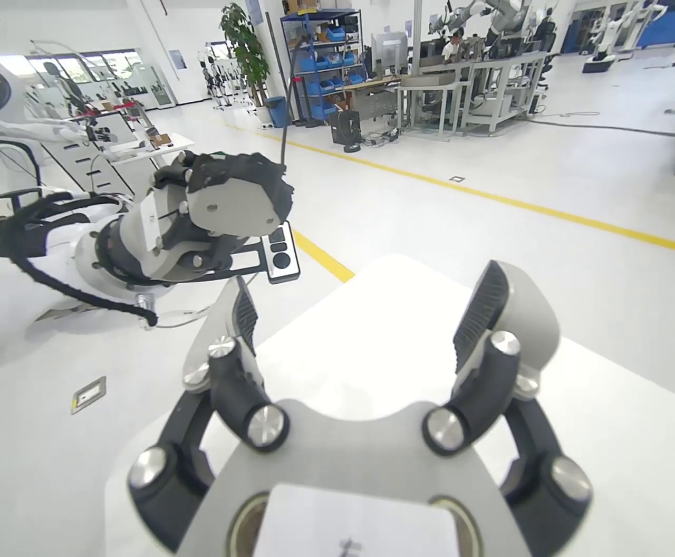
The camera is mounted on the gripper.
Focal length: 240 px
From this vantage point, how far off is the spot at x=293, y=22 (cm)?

395.5 cm.

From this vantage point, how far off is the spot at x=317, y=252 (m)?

Roughly 1.708 m.

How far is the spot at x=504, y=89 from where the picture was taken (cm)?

It's about 294.5 cm away.

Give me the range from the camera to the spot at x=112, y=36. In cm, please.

454.5 cm from the camera.

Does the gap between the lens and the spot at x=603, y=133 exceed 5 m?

Nope.

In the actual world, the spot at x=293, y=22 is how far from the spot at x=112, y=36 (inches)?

Straight line: 149.4 in.

